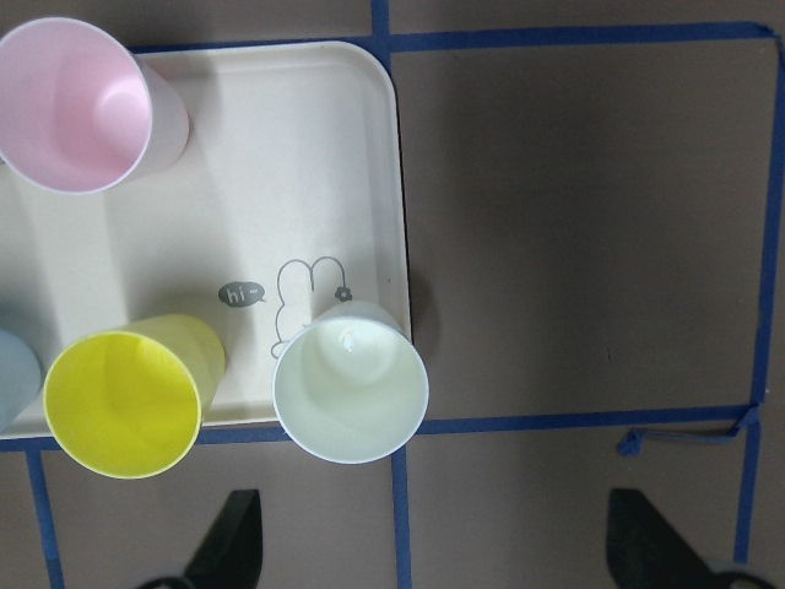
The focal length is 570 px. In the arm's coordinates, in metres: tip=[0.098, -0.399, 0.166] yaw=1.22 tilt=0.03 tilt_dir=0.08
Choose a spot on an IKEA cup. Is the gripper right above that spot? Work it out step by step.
IKEA cup: at (350, 379)
Spot straight below the gripper: (419, 377)
Error right in the image ≈ -0.041 m
Error up in the image ≈ -0.024 m
Image right, in the arm's axes = (cos(yaw), sin(yaw)) = (cos(1.22), sin(1.22)) = (0.344, 0.939)
Image up, in the arm's axes = (-sin(yaw), cos(yaw)) = (-0.939, 0.344)
Move = error right × image right + error up × image up = -0.041 × (0.344, 0.939) + (-0.024) × (-0.939, 0.344) = (0.008, -0.047) m
New position = tip + move = (0.098, -0.399) + (0.008, -0.047) = (0.106, -0.446) m
Length of the move = √(0.008² + (-0.047)²) = 0.048 m
Lined up (within 0.02 m)? 0.048 ≥ 0.02, so no
